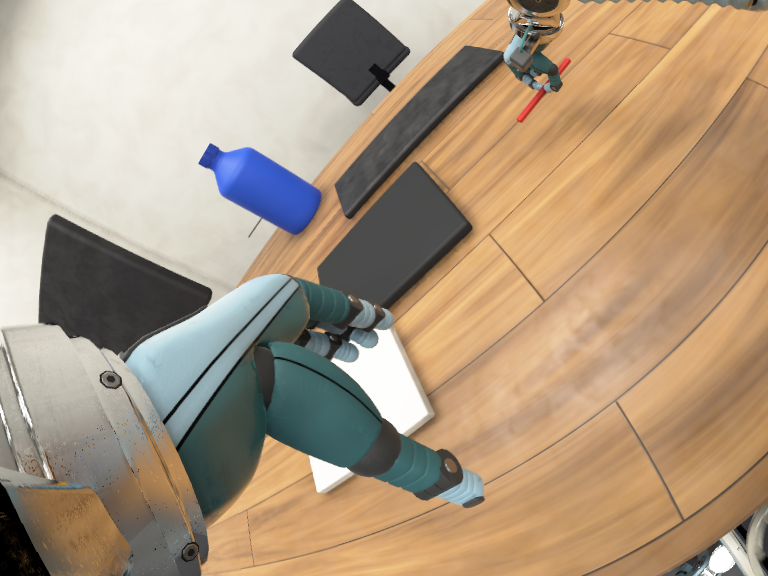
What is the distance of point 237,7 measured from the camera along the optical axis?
1.827 meters

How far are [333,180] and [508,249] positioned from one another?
670 mm

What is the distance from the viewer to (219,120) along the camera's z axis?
2405mm

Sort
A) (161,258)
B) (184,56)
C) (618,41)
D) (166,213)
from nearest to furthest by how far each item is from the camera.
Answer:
1. (618,41)
2. (184,56)
3. (166,213)
4. (161,258)

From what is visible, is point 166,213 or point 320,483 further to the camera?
point 166,213

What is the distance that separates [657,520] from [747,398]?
13.1 cm

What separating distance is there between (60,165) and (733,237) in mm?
3995

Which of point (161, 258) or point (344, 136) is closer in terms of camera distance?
point (344, 136)

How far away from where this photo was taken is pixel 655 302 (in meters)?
0.263

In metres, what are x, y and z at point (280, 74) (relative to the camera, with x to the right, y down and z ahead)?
(-0.833, -1.719, 2.308)

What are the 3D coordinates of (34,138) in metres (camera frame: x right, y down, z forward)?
(-3.234, -1.383, 1.756)

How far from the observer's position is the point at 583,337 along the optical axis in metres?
0.311

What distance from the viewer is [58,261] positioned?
448mm

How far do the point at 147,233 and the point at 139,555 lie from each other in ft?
12.108

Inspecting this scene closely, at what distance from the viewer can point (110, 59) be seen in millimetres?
1698

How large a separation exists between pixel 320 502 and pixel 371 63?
6.743 feet

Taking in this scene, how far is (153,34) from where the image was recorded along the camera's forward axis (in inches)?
67.90

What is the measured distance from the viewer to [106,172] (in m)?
2.297

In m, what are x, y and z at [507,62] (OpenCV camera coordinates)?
(0.168, -0.306, 0.375)

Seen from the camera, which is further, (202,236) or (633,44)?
(202,236)

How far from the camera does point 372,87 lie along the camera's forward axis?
1811 mm

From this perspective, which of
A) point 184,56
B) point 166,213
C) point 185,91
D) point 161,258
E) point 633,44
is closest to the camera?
point 633,44

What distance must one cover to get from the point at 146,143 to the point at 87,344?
326.8 cm
